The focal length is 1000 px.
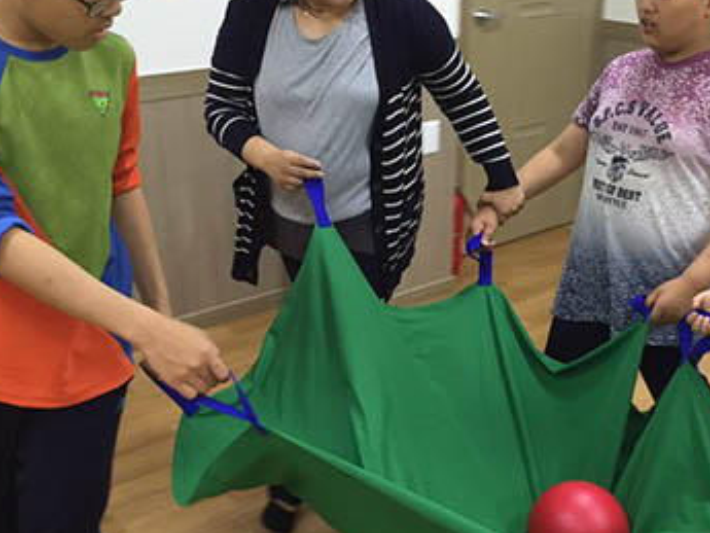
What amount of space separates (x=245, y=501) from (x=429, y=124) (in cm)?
152

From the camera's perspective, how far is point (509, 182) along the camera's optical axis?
1993 mm

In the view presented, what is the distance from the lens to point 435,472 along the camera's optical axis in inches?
71.8

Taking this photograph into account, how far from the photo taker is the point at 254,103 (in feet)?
6.37

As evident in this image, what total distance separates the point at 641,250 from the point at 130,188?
905 mm

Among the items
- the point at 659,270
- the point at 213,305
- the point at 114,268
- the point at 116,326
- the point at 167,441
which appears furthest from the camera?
the point at 213,305

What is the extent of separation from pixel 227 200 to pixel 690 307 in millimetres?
1773

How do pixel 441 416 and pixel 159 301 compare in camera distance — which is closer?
pixel 159 301

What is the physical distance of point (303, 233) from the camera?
77.6 inches

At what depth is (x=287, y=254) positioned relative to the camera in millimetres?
2030

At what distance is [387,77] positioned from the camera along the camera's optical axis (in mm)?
1869

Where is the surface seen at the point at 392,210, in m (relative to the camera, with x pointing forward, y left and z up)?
(1.96, -0.07, 0.11)

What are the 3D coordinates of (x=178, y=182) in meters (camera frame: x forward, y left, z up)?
(3.05, 0.54, 0.26)

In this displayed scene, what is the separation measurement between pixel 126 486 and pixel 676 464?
1.30 meters

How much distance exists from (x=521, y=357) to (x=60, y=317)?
93cm

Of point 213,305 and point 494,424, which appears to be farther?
point 213,305

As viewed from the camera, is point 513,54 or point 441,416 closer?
point 441,416

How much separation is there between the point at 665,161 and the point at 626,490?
0.59 m

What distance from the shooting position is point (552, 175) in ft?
6.56

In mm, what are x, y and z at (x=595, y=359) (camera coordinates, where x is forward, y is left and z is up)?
(1843, -449, -173)

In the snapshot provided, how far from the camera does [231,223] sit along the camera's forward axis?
126 inches

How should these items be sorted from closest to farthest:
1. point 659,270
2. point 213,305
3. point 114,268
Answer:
point 114,268
point 659,270
point 213,305

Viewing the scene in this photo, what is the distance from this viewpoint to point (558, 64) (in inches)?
158
